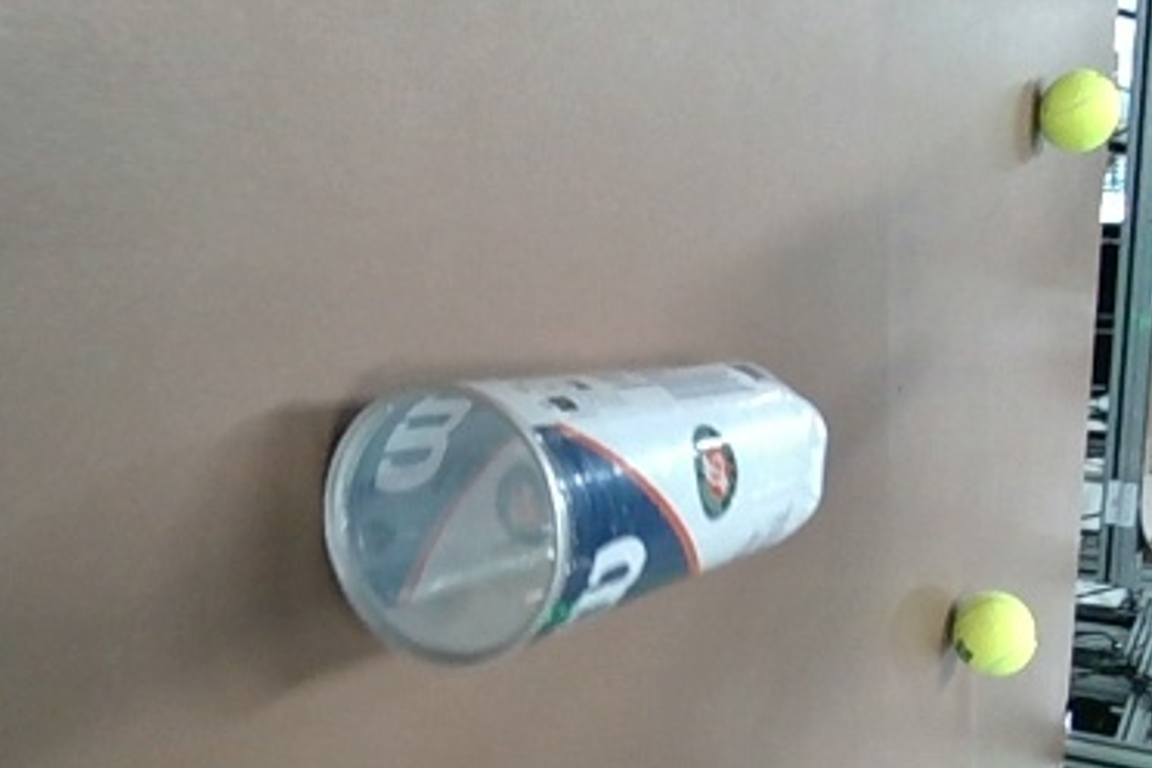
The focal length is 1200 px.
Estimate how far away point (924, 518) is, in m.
0.872
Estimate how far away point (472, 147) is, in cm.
36.6
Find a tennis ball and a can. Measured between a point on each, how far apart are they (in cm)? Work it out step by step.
Tennis ball: pixel (1085, 103), depth ≈ 102.1 cm
Can: pixel (500, 512), depth ≈ 31.0 cm
Offset across the image ≈ 55.1 cm
Depth offset = 102.1 − 31.0 = 71.1 cm
Distance = √(offset across the image² + depth offset²) = √(55.1² + 71.1²) = 90.0 cm
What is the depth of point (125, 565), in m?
0.272
